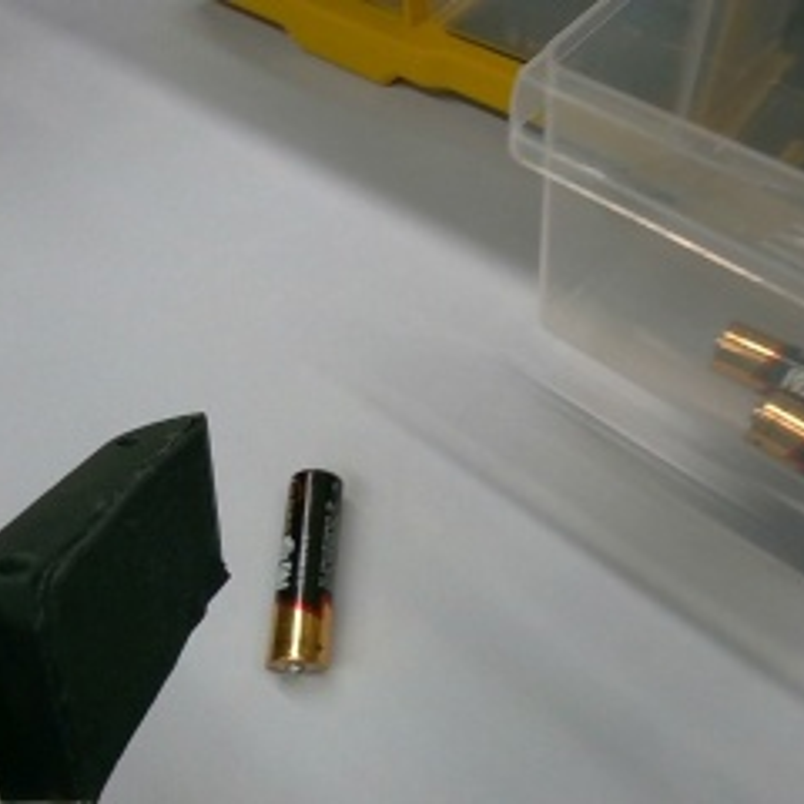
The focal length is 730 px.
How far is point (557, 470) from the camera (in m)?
0.200
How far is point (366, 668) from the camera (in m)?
0.174
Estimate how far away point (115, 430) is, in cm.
21.3
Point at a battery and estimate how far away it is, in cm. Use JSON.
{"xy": [299, 654], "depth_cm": 16.8}
